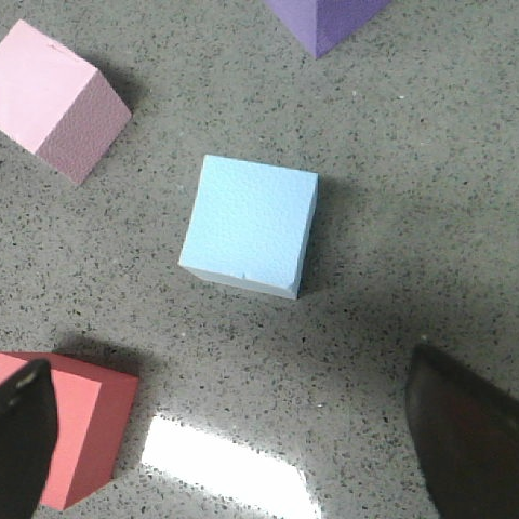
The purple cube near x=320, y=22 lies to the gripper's right.
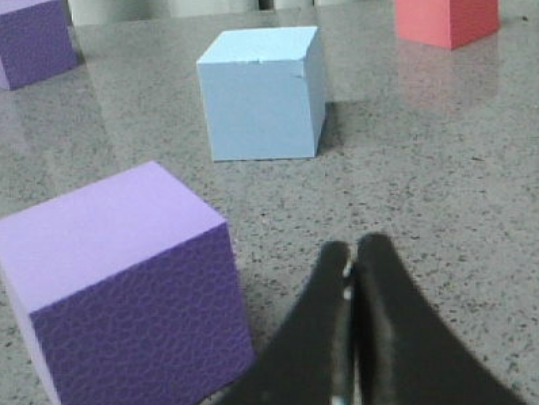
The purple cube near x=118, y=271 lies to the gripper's left.
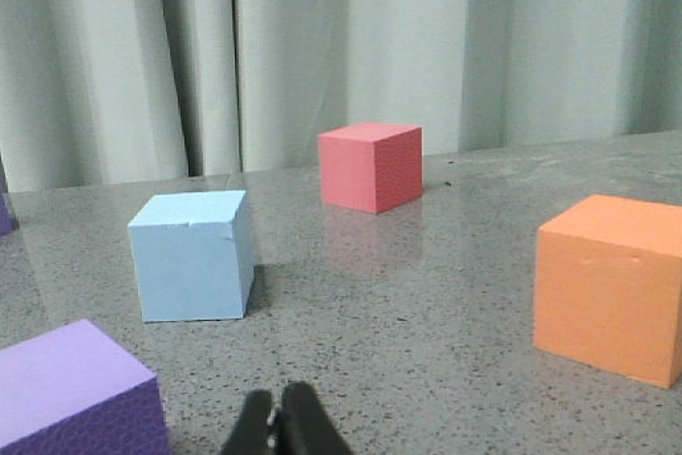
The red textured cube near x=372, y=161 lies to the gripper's right.
